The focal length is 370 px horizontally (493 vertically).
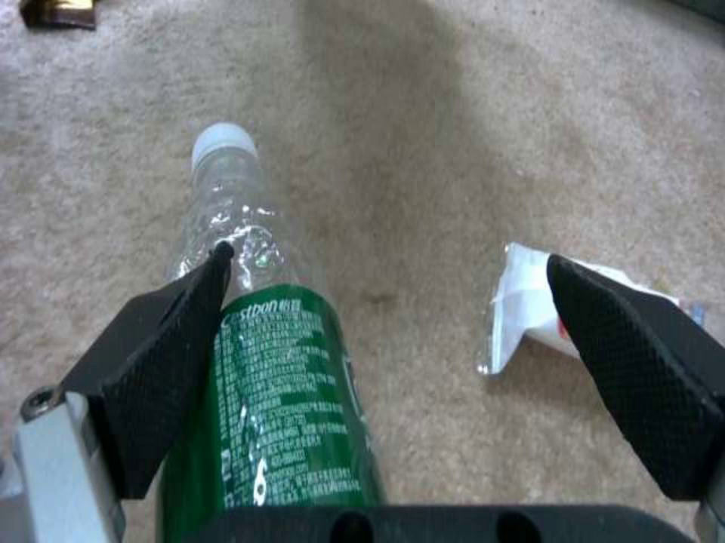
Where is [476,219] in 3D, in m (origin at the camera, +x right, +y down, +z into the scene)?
(0.070, -0.025, 0.231)

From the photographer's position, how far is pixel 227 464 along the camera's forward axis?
91 millimetres

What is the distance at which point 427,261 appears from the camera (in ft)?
0.680

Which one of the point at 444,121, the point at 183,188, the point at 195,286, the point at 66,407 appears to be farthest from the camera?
the point at 444,121

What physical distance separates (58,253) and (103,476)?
0.142 m

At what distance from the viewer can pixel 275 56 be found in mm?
275

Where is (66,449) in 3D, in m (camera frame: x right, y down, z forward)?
(-0.051, 0.023, 0.061)

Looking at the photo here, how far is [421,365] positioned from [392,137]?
5.17 inches

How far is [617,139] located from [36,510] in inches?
15.50

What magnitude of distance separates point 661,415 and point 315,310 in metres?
0.089

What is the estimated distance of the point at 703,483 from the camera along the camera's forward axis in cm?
7.1

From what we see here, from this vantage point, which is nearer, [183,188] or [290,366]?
[290,366]

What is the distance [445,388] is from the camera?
0.172 metres

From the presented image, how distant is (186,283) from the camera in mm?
99

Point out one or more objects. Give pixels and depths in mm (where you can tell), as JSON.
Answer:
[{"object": "small clear bottle", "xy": [257, 354]}, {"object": "small white packet", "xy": [529, 302], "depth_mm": 189}]

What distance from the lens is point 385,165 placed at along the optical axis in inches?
9.42

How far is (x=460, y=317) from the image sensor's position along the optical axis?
193 millimetres

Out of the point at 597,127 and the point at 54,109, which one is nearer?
the point at 54,109
